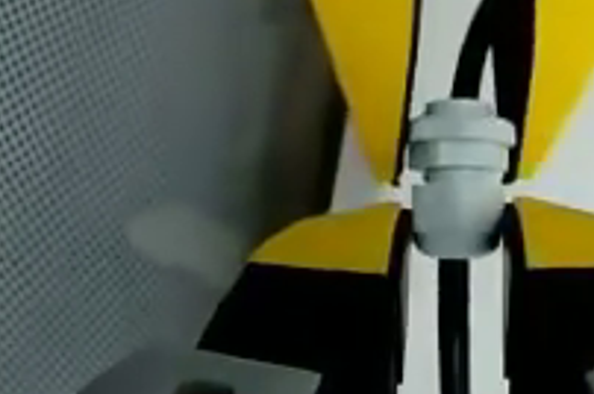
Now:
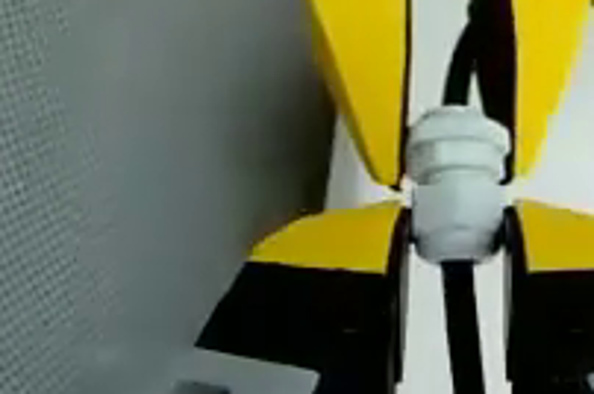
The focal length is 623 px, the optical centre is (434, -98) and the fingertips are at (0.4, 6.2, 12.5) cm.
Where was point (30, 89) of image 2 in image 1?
out of view
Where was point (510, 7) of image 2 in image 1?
[533, 6]
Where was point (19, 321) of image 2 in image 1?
[42, 227]
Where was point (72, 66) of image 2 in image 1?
out of view
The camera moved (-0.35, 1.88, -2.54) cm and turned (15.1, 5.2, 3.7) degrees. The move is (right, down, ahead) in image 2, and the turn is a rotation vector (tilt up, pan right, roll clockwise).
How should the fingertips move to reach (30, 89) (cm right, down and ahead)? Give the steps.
In image 1: out of view, so can't triangulate
Depth ≈ 19.5 cm
Right of the camera ≈ -15.5 cm
Down from the camera ≈ 7.2 cm
Offset = (right, down, depth) − fingertips = (-15.5, 7.2, 19.5) − (0.4, 6.2, 12.5) = (-15.9, 1.0, 7.0) cm
Between the fingers? no
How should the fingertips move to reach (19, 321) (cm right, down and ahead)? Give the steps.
In image 1: (42, 227)
Lens distortion: too large to triangulate
Depth ≈ 14.6 cm
Right of the camera ≈ -14.8 cm
Down from the camera ≈ 15.0 cm
Offset = (right, down, depth) − fingertips = (-14.8, 15.0, 14.6) − (0.4, 6.2, 12.5) = (-15.2, 8.8, 2.1) cm
Between the fingers? no
